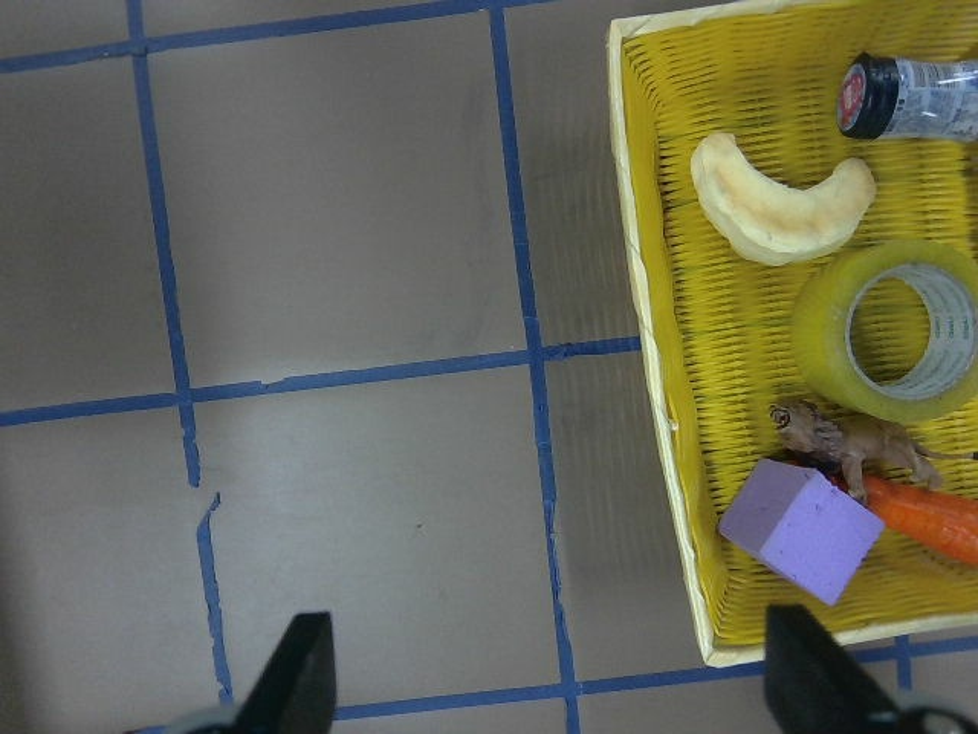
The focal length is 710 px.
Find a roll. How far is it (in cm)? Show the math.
Position in the image: (939, 386)
Endpoints: (884, 245), (884, 418)
Size in pixels = 418 − 245 = 173 px
Real size ≈ 10.5 cm
Depth = focal length × real size ÷ size in pixels = 710 × 10.5 ÷ 173 = 43.1 cm
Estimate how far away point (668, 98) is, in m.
0.463
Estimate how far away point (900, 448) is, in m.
0.453
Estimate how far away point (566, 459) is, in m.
0.488
